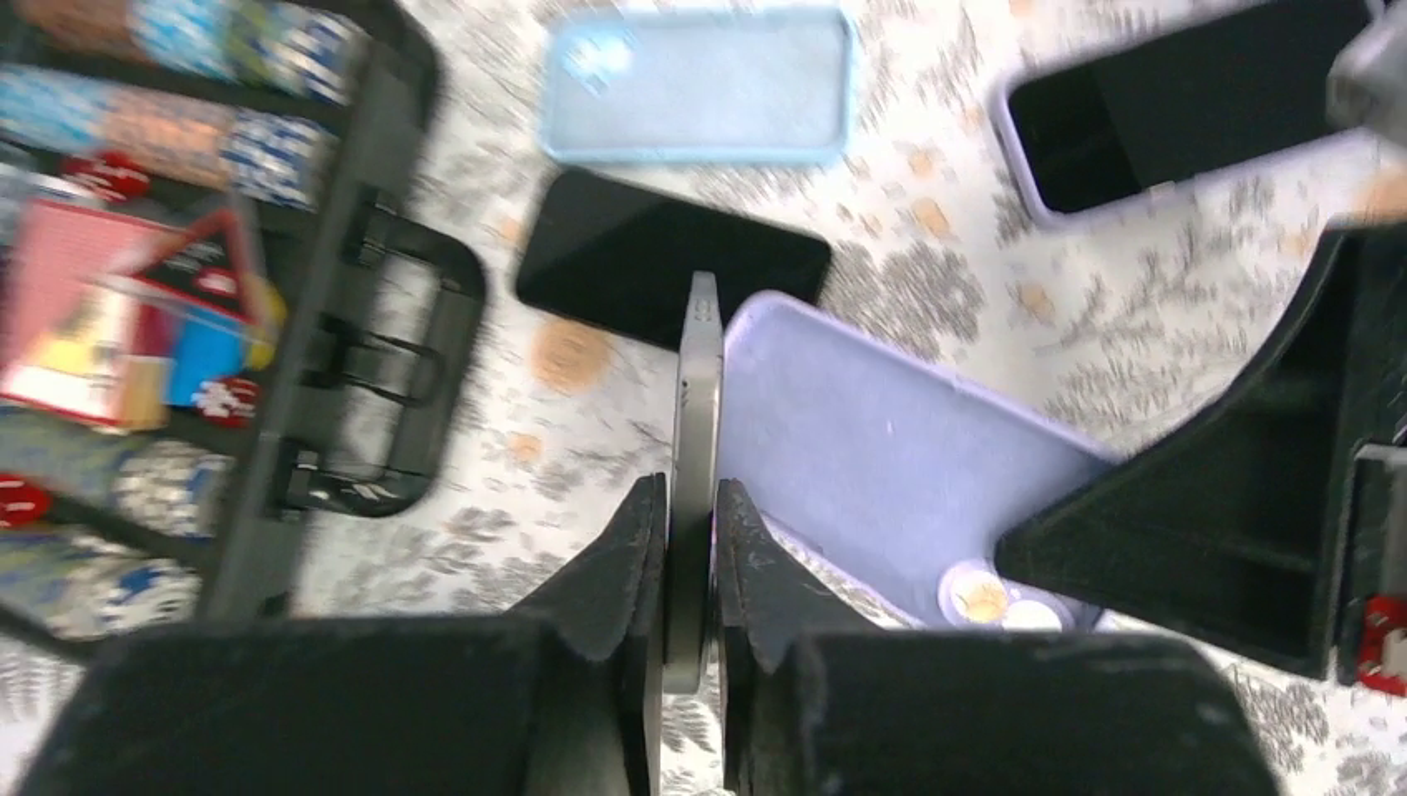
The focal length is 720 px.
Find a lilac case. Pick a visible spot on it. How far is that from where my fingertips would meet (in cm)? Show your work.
Where the fingertips would meet: at (696, 495), depth ~ 14.9 cm
Lilac case: at (891, 463), depth ~ 24.0 cm
Forward = object depth - fingertip depth = 24.0 - 14.9 = 9.1 cm
Right of the fingertips ~ 6.4 cm
Down from the fingertips ~ 0.1 cm
Straight-line distance = sqrt(forward**2 + right**2 + down**2) = sqrt(9.1**2 + 6.4**2 + 0.1**2) = 11.1 cm
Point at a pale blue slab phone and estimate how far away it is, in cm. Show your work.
Pixel: (681, 87)
Edge pixels: (547, 84), (852, 86)
Size in the image = sqrt((852 - 547)**2 + (86 - 84)**2) = 305 px
True size ~ 15.3 cm
Depth = focal length * true size / size in the image = 720 * 15.3 / 305 = 36.1 cm
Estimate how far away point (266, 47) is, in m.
0.317
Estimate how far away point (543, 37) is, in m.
0.369
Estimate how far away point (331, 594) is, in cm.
35.4
